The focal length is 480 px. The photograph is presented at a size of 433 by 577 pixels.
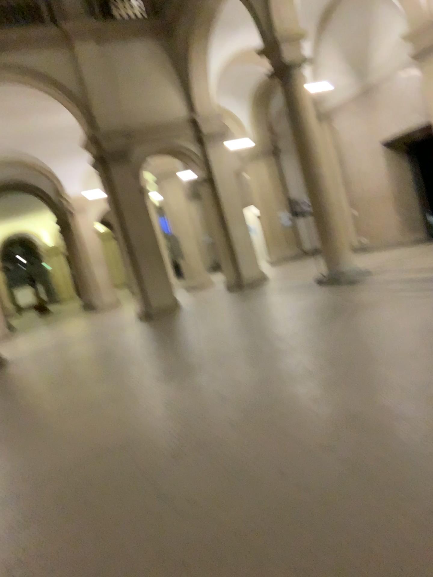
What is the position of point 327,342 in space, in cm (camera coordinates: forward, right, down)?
(459, 106, 58)

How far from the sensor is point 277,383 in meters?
3.93

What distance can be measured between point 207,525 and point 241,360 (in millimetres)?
2553

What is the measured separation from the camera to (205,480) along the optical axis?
8.89 feet

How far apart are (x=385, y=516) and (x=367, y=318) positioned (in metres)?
3.15

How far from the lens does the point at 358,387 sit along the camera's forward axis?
3377mm

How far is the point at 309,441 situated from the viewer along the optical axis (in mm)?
2820

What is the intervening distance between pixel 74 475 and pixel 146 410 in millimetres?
946

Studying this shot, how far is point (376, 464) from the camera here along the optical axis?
240cm

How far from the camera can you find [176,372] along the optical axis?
4.97m

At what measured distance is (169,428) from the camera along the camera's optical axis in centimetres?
361

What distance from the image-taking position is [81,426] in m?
4.15

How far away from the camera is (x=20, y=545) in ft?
8.43

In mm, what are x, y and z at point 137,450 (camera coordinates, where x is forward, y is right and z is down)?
(3363, -544, 1179)

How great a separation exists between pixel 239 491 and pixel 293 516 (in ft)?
1.28

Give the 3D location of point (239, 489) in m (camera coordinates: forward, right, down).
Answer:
(2.52, 0.12, 1.09)

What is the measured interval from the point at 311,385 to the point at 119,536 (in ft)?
5.97
